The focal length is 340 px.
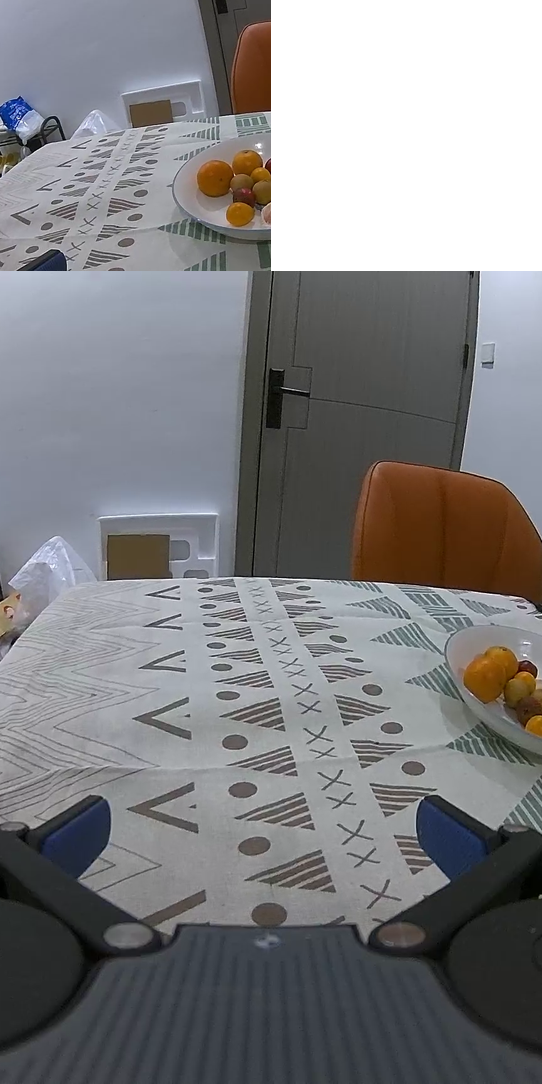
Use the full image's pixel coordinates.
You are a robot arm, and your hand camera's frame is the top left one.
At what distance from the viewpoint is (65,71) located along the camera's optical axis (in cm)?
201.0

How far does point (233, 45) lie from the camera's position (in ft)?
5.520

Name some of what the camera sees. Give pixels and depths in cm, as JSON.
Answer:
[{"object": "patterned tablecloth", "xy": [117, 190], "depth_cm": 45.0}]

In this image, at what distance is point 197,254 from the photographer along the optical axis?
301mm

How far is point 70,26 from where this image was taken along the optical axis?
6.225 ft

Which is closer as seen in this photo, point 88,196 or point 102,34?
point 88,196

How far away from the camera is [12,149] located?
2.215m

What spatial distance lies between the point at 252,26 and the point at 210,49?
933 millimetres

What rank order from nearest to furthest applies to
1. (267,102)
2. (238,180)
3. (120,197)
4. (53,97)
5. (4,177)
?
(238,180), (120,197), (4,177), (267,102), (53,97)

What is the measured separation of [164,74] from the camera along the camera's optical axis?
6.091ft

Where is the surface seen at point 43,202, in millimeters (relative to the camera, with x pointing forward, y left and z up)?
(480, 138, -96)

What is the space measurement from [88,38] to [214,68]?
0.734 m

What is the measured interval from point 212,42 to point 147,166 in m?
1.372

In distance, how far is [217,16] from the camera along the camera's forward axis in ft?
5.428

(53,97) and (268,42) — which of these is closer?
(268,42)

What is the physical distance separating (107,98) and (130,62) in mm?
266

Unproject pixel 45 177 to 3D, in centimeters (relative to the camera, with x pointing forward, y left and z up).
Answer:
(58.3, 16.0, -7.1)

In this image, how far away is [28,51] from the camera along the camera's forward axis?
2.028 m
